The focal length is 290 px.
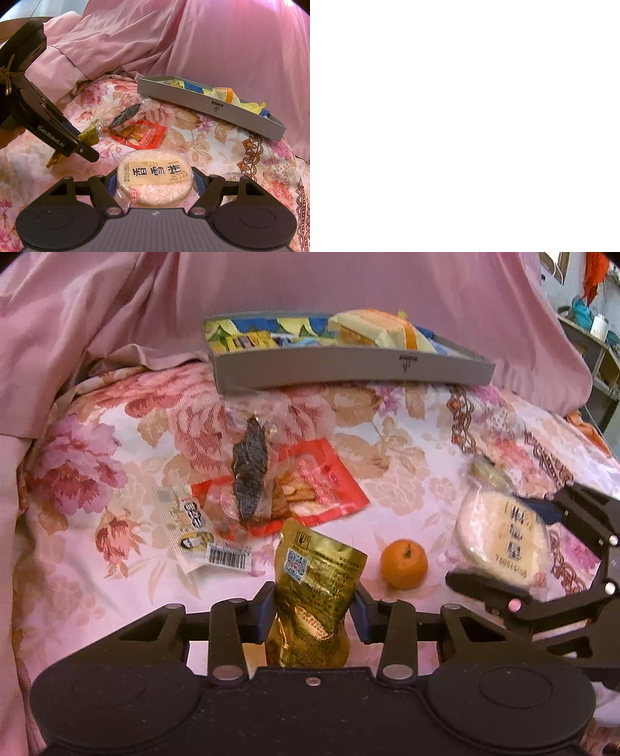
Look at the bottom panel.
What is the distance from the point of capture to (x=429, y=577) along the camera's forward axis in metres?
0.208

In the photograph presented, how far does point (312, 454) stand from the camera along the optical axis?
0.841 feet

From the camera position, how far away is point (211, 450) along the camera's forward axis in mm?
226

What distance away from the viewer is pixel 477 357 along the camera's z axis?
30.2 centimetres

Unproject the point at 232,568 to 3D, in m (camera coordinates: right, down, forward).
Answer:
(-0.054, 0.033, 0.189)

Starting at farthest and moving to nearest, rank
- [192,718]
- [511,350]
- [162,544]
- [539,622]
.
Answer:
[511,350] → [162,544] → [539,622] → [192,718]

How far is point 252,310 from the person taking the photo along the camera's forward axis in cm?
36.7

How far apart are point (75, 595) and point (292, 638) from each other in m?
0.170

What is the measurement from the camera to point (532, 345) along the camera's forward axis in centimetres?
46.1

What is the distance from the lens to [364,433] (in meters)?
0.277

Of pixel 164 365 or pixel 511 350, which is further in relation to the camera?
pixel 511 350

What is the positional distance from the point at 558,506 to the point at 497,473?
0.132 m

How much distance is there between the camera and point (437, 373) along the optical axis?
0.870 ft

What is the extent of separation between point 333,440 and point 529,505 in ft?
0.595

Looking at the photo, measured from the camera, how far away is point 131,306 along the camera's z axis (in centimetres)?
23.1

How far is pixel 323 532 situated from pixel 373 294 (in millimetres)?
515

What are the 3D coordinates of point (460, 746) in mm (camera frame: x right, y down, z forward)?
(27, 42, 36)

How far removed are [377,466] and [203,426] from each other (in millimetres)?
164

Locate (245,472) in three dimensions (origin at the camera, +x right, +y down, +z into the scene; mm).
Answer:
(-48, -34, 201)

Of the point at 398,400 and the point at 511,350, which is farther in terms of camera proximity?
the point at 511,350

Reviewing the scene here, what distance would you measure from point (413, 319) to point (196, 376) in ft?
1.669

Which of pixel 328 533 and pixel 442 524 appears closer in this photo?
pixel 328 533

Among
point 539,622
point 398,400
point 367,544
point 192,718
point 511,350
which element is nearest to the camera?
point 192,718
